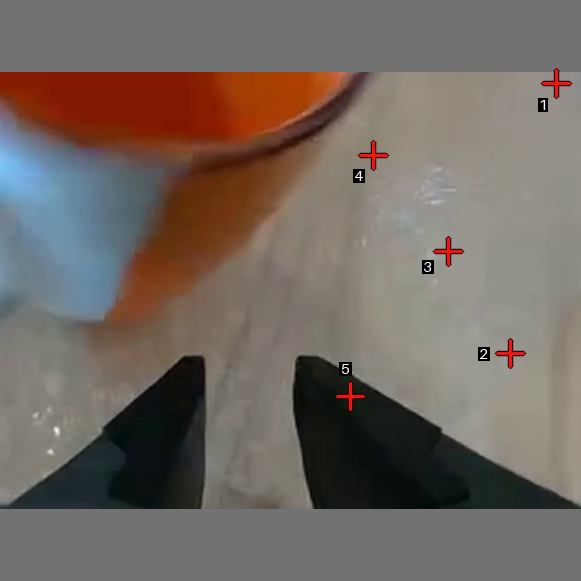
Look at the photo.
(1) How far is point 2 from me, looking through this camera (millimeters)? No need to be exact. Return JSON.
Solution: {"result_mm": 235}
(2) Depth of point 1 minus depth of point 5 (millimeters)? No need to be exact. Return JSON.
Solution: {"result_mm": 231}
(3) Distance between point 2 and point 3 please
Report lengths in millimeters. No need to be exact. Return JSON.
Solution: {"result_mm": 44}
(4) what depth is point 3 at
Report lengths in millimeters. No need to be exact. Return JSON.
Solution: {"result_mm": 242}
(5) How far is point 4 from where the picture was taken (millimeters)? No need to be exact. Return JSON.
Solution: {"result_mm": 245}
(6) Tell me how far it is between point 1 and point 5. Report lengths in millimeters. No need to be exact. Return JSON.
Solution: {"result_mm": 288}
